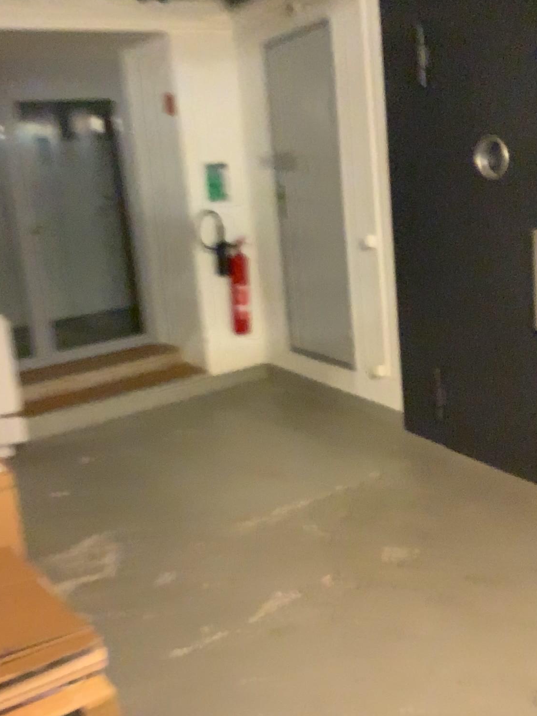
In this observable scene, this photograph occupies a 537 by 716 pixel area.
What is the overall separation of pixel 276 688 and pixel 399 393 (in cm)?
252

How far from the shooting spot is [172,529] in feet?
11.8

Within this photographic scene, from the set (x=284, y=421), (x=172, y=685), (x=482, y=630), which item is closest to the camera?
(x=172, y=685)

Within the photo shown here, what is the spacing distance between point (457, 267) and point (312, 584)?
6.09ft

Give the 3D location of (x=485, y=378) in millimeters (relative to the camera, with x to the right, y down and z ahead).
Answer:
(1109, 104, 3974)

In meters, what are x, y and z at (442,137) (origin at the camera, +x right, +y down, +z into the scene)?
(0.89, -1.13, 3.92)

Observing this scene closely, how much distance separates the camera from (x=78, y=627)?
66.4 inches

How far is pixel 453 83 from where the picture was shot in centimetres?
376

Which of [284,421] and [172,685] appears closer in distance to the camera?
[172,685]

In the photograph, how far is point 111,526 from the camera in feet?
12.0

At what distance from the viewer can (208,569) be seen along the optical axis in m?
3.20

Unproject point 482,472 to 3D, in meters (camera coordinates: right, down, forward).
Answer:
(1.09, 0.58, 3.98)

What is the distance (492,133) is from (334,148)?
1.39m

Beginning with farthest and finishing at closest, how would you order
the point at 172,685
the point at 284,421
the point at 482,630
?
the point at 284,421, the point at 482,630, the point at 172,685

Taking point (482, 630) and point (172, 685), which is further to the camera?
point (482, 630)

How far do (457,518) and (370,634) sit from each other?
963mm

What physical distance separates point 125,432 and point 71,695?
3370 mm

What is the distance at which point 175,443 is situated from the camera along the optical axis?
475cm

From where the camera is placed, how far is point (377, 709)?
231 centimetres

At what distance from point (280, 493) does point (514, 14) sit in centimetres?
247

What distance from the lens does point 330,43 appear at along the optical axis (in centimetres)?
463

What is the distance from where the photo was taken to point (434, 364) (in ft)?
14.2
